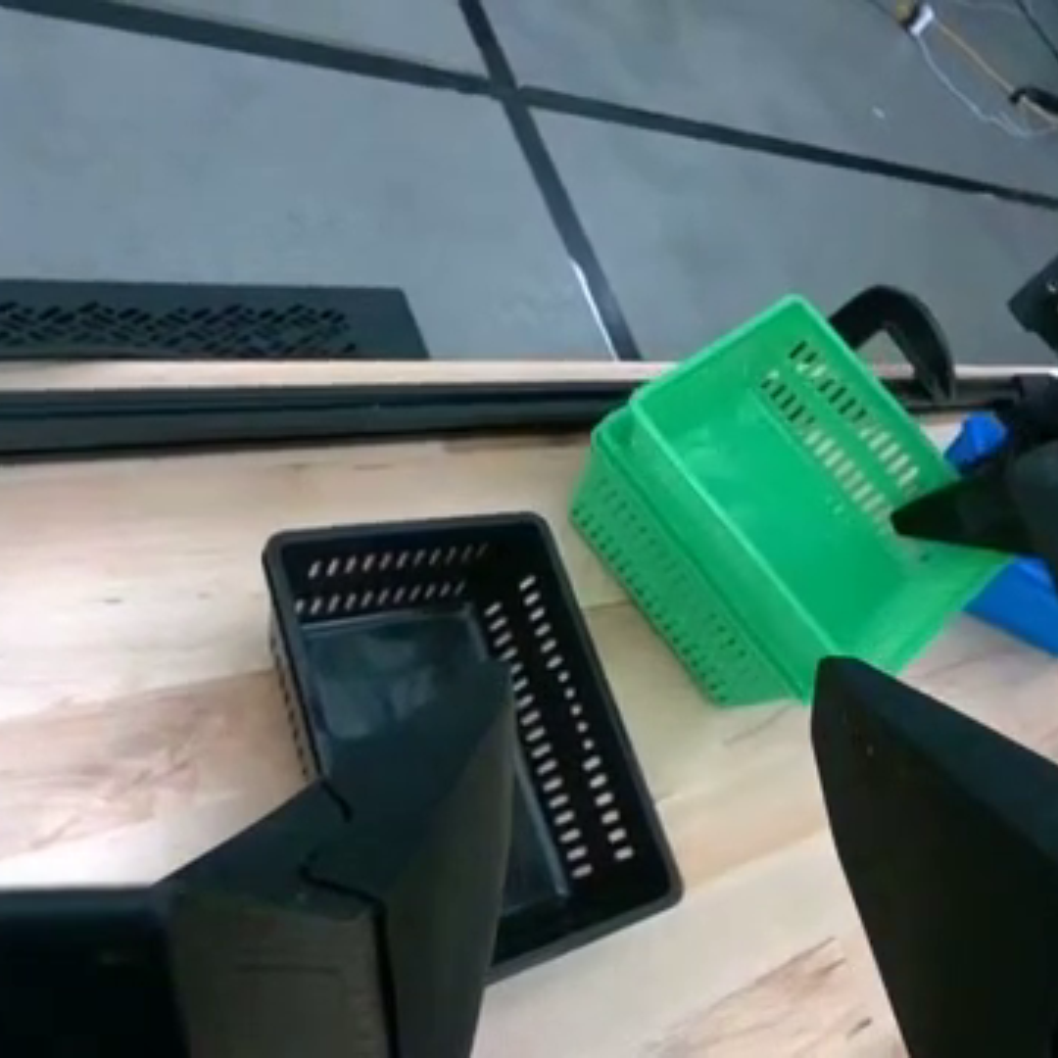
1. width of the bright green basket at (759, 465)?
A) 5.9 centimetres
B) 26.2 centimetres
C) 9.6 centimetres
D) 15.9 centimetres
D
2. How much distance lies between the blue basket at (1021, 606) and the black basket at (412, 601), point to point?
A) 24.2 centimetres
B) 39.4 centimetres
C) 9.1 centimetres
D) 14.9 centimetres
B
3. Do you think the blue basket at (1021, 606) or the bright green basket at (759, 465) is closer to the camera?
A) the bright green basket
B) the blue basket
A
